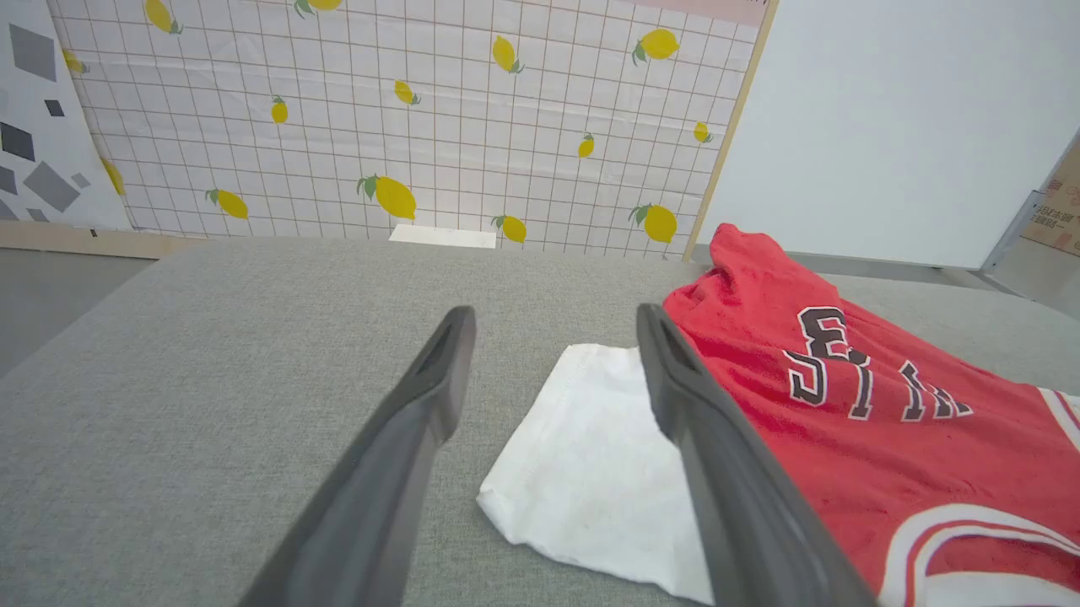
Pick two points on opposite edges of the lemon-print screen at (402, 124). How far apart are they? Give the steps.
Actual size: about 115.7 cm
Edges: (88, 119), (733, 131)
Size in the image = sqrt((733 - 88)^2 + (131 - 119)^2) = 645 px
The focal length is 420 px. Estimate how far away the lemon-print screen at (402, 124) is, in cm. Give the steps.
Depth = focal length * actual size / size in the image = 420 * 115.7 / 645 = 75.3 cm
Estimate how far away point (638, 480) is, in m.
0.200
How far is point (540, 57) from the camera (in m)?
0.684
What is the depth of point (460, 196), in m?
0.809
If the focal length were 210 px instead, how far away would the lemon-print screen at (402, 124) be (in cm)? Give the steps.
Depth = focal length * actual size / size in the image = 210 * 115.7 / 645 = 37.7 cm
